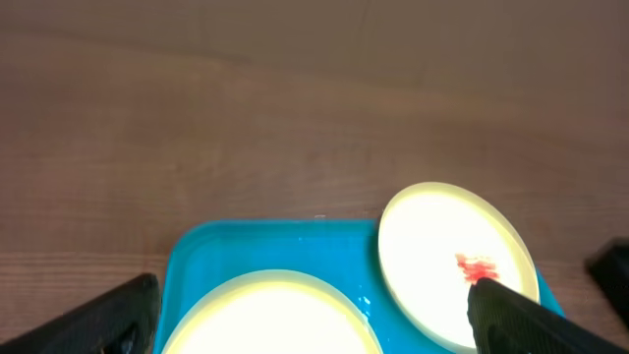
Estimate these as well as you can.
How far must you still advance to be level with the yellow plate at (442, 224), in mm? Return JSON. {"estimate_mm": 255}
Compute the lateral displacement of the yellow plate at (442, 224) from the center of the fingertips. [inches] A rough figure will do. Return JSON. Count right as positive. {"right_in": 6}
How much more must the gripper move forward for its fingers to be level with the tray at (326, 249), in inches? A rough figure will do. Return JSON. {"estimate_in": 8}
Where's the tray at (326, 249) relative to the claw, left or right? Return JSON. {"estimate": "right"}
